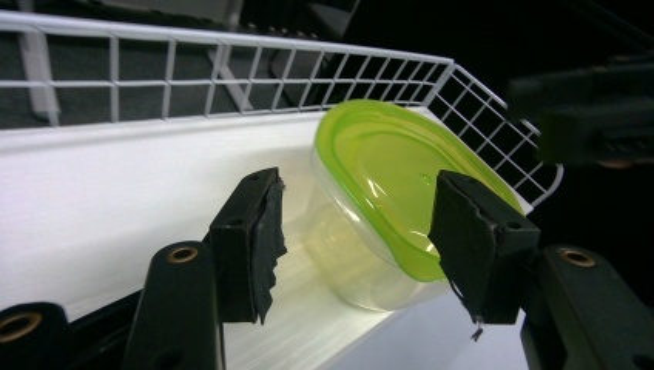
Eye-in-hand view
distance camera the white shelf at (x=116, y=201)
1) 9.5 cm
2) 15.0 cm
2) 15.0 cm
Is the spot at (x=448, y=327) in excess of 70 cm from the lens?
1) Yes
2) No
2) No
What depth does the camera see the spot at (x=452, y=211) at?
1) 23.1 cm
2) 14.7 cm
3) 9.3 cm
3) 9.3 cm
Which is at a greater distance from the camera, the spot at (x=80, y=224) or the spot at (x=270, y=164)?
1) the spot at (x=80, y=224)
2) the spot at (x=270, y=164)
2) the spot at (x=270, y=164)
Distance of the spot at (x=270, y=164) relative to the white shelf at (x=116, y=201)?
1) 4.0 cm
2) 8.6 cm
2) 8.6 cm
